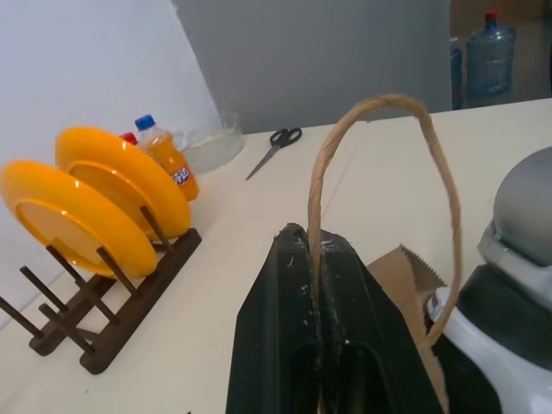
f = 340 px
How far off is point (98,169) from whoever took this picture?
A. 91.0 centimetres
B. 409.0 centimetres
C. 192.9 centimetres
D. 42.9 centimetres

D

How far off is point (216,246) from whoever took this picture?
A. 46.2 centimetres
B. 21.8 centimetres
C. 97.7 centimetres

A

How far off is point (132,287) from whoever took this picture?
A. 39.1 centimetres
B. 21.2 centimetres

A

